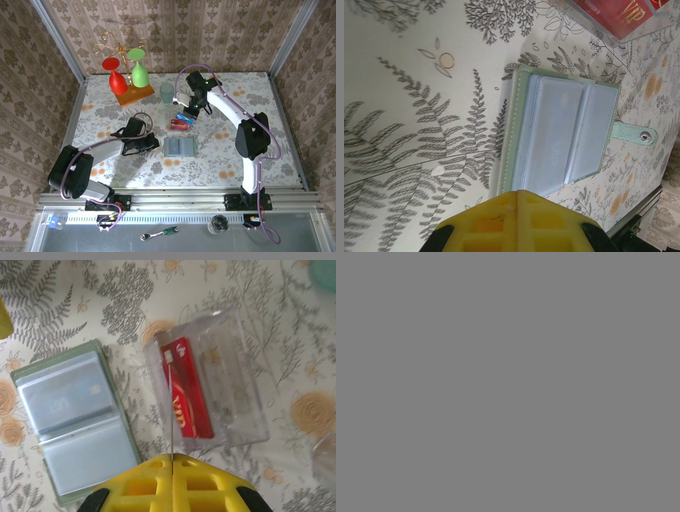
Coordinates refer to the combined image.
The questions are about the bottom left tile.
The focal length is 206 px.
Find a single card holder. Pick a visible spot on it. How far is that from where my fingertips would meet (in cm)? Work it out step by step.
Where the fingertips would meet: at (172, 463), depth ≈ 9.3 cm
Single card holder: at (78, 465), depth ≈ 21.7 cm
Forward = object depth − fingertip depth = 21.7 − 9.3 = 12.4 cm
Right of the fingertips ≈ -9.8 cm
Down from the fingertips ≈ 4.9 cm
Straight-line distance = √(forward² + right² + down²) = √(12.4² + (-9.8)² + 4.9²) = 16.5 cm
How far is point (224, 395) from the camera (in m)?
0.213
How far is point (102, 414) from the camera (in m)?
0.213
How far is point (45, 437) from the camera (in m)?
0.218
